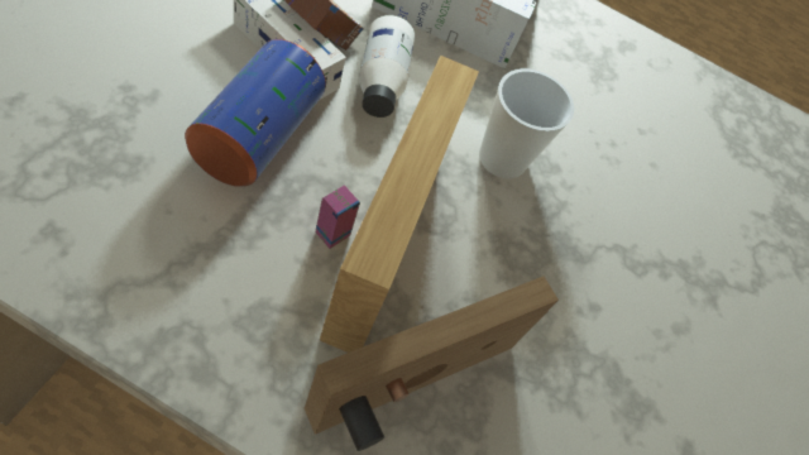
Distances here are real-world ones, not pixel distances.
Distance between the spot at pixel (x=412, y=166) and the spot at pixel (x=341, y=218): 3.3 inches
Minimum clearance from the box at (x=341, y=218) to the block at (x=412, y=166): 0.5 inches
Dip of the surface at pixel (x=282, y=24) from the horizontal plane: 1°
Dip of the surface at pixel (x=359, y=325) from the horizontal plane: 90°
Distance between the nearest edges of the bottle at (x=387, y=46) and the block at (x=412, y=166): 1.2 inches
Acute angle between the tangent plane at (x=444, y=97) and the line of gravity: 90°
